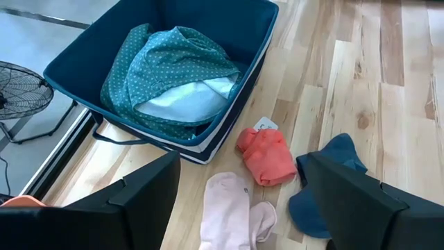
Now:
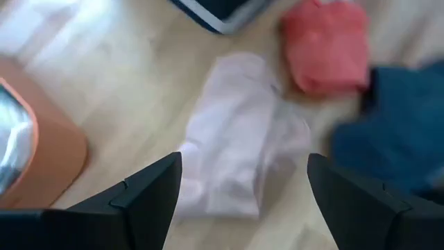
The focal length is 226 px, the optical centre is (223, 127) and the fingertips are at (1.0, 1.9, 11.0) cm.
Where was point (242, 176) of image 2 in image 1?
out of view
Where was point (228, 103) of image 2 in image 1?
[221, 209]
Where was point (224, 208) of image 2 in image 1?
out of view
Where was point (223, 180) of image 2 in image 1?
out of view
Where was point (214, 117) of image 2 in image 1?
[216, 219]
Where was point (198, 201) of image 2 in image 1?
out of view
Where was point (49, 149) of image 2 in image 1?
out of view
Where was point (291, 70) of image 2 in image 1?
[253, 175]
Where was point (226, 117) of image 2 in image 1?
[223, 218]
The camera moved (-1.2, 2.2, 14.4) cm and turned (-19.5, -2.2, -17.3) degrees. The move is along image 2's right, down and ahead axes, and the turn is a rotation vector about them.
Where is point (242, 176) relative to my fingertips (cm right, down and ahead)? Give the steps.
In image 1: out of view, so can't triangulate
Depth ≈ 17.9 cm
Right of the camera = (x − centre x) × depth / focal length = (242 − 223) × 17.9 / 226 = 1.5 cm
Down from the camera = (y − centre y) × depth / focal length = (176 − 127) × 17.9 / 226 = 3.9 cm
Offset = (right, down, depth) − fingertips = (1.5, 3.9, 17.9) − (1.0, 1.9, 11.0) = (0.5, 2.0, 6.9) cm
Is that point where the fingertips would close? no
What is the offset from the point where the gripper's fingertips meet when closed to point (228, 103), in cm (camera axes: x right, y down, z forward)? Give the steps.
In image 1: (221, 209)
Lens distortion: small, but the shift is too small to rely on once the turn is undone
Depth ≈ 20.1 cm
Right of the camera = (x − centre x) × depth / focal length = (228 − 223) × 20.1 / 226 = 0.4 cm
Down from the camera = (y − centre y) × depth / focal length = (103 − 127) × 20.1 / 226 = -2.1 cm
Offset = (right, down, depth) − fingertips = (0.4, -2.1, 20.1) − (1.0, 1.9, 11.0) = (-0.6, -4.0, 9.1) cm
Is that point where the fingertips would close? no
